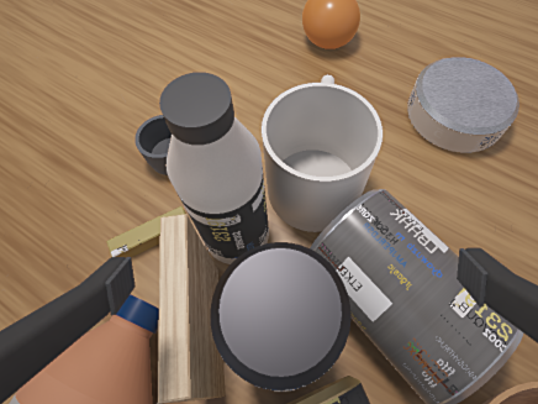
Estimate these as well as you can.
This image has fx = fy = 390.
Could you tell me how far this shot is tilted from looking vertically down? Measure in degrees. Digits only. 25
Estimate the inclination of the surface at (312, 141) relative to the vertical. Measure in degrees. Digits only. 0
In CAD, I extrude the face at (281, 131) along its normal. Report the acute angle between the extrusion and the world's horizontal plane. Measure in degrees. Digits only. 0
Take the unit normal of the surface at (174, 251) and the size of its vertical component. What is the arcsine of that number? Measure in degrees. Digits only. 90
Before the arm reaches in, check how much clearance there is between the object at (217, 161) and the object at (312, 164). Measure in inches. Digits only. 0.3
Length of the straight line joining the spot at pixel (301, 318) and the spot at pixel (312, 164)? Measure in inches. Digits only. 7.6
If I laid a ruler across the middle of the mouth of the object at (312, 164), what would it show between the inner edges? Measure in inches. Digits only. 2.8
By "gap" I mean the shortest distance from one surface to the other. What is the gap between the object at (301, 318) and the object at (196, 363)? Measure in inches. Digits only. 0.5
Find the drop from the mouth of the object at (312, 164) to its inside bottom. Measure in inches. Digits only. 3.1
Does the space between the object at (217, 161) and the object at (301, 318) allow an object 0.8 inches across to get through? Yes
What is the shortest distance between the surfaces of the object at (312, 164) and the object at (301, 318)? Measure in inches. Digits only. 2.2
